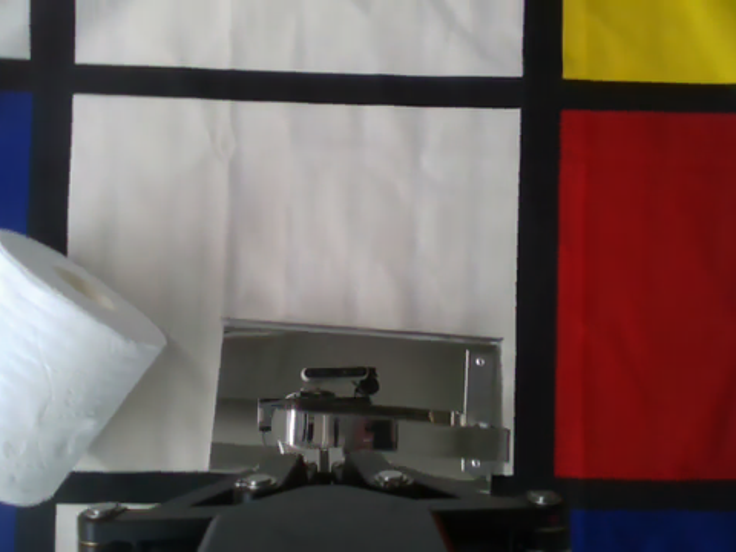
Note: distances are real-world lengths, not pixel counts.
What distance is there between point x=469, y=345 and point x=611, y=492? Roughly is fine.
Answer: It comes to 133 mm.
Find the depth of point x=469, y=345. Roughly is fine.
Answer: Approximately 456 mm.
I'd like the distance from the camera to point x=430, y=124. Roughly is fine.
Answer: About 464 mm.
